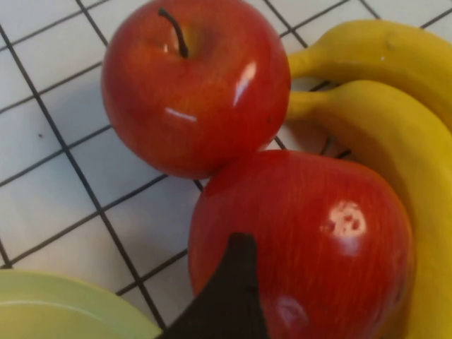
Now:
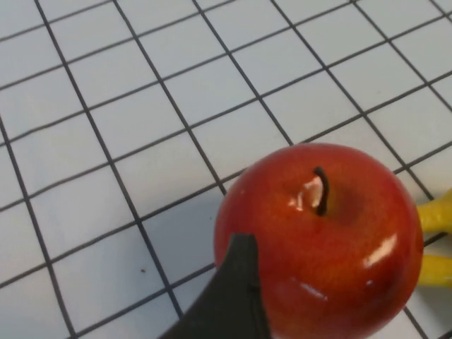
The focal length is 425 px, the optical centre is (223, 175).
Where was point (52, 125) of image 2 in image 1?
out of view
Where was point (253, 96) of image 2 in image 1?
out of view
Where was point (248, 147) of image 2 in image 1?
hidden
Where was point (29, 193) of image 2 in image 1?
out of view
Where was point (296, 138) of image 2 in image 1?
hidden
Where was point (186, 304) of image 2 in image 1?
[82, 161]
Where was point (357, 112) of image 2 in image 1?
out of view
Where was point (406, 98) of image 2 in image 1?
out of view
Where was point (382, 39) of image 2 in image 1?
out of view
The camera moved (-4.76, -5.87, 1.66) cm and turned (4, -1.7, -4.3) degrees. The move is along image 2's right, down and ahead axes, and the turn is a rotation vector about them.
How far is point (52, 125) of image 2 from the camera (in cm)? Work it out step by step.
Match in image 1: out of view, so can't triangulate
Depth by eye: about 25.3 cm
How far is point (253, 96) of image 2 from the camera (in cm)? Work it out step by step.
Match in image 1: out of view, so can't triangulate
Depth by eye: about 25.9 cm
